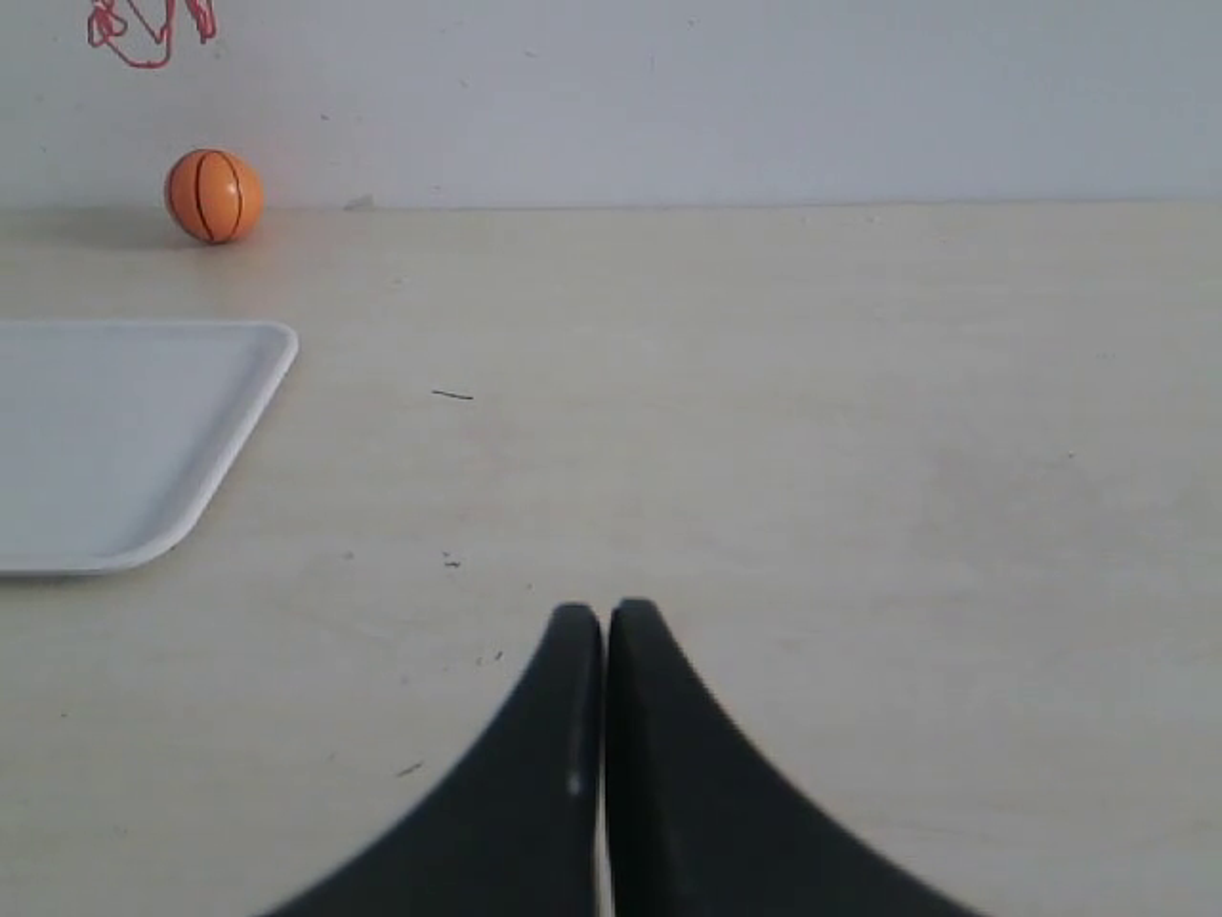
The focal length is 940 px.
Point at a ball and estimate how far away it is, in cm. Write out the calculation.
Position in the image: (212, 193)
Edge pixels: (213, 149), (213, 243)
Span in pixels = 243 − 149 = 94 px
Real span ≈ 5.9 cm
Distance from the camera = focal length × real span / span in pixels = 940 × 5.9 / 94 = 59.0 cm
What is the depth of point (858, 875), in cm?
6.4
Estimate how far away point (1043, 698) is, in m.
0.32
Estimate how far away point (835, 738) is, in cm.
30.7
